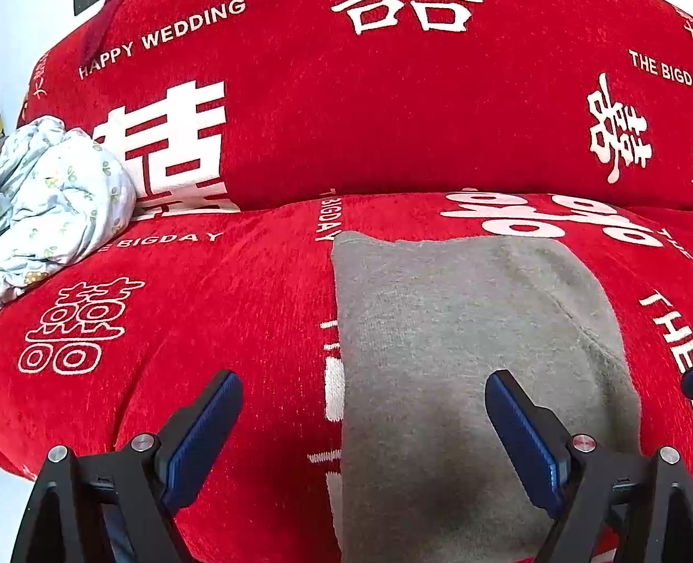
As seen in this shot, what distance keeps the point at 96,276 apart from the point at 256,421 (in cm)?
37.9

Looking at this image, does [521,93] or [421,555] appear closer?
[421,555]

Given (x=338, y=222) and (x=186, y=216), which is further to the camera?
(x=186, y=216)

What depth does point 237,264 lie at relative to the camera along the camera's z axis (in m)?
0.408

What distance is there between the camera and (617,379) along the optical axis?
148 millimetres

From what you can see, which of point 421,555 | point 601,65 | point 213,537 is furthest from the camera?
point 601,65

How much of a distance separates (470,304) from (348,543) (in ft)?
0.545

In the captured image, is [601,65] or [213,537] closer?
[213,537]

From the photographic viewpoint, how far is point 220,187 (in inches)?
22.12

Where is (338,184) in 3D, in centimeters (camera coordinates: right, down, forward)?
(-1.5, -16.5, 55.9)

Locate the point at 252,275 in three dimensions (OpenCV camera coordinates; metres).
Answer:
(-0.107, -0.007, 0.373)

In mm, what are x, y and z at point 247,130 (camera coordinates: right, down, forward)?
(-175, -261, 526)

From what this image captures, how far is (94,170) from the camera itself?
45.8cm

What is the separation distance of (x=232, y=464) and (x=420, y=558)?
0.457ft

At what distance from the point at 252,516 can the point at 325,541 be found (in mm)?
48

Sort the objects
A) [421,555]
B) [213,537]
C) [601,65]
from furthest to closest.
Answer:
[601,65]
[213,537]
[421,555]

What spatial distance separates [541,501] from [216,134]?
0.640 m

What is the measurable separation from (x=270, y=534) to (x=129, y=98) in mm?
760

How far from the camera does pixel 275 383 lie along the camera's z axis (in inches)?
9.57

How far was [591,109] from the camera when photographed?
422 mm

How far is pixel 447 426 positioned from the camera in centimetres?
14.9

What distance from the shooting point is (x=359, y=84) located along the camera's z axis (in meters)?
0.466

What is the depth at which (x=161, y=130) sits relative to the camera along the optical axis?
53.3cm
